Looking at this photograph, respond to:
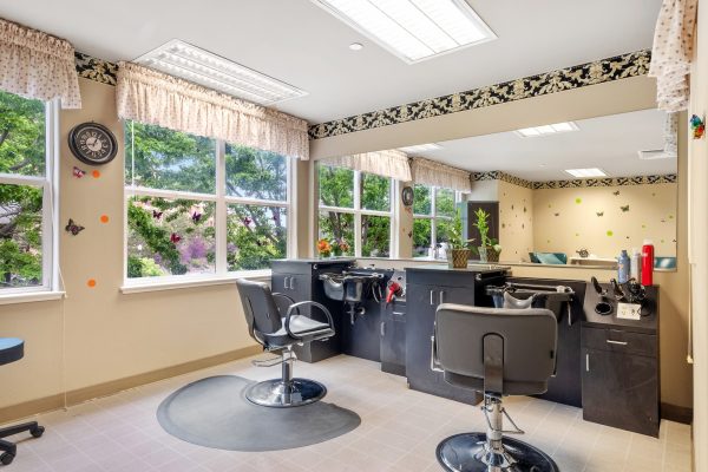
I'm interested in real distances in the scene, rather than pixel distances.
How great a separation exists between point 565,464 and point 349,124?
3.54 metres

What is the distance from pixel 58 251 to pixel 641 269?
4038 mm

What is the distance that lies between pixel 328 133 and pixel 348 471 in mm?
3477

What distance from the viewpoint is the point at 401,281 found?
13.0ft

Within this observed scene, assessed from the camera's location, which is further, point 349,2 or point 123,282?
point 123,282

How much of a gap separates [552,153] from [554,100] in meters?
0.45

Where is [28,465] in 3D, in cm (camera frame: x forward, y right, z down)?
(215, -172, 121)

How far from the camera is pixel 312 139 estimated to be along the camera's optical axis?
4781 mm

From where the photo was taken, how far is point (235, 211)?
4148mm

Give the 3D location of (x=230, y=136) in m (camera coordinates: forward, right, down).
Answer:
(3.86, -1.17, -0.95)

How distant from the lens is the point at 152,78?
3.28m

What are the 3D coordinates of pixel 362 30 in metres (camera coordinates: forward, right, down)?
(2.60, 0.06, -1.32)

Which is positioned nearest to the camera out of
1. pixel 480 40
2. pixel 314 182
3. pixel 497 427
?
pixel 497 427

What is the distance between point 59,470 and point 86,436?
1.25 feet

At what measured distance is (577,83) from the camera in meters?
3.06

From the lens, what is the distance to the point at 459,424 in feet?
8.75

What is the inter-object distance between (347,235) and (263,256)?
99 centimetres

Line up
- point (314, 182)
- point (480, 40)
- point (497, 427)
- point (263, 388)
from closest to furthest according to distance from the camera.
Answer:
point (497, 427)
point (480, 40)
point (263, 388)
point (314, 182)

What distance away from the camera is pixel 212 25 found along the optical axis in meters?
2.60

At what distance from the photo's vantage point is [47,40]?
2711mm

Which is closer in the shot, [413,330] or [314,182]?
[413,330]

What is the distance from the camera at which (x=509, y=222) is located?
11.5ft

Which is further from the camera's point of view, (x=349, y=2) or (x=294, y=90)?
(x=294, y=90)
